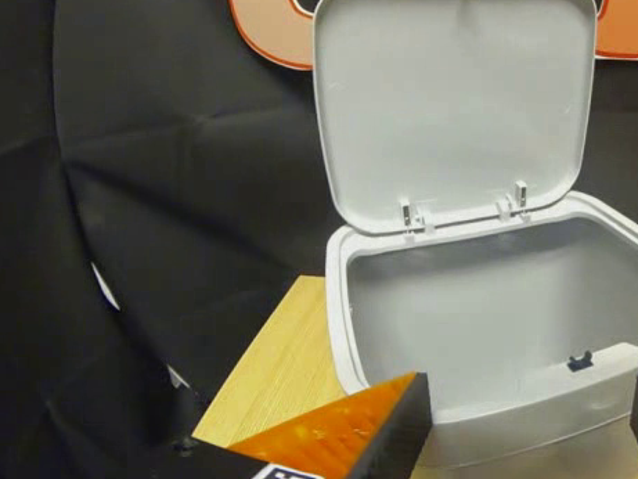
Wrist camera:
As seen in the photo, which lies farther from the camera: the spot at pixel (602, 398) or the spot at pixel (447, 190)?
the spot at pixel (447, 190)
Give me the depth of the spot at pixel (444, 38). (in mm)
about 258 millimetres
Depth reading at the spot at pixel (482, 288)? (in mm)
about 381 millimetres
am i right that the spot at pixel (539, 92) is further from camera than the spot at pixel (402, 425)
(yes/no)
yes
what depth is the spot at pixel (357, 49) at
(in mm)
about 262 millimetres
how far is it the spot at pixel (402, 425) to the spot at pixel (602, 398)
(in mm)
about 108 millimetres
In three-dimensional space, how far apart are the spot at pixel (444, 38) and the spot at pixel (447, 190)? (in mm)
about 131 millimetres
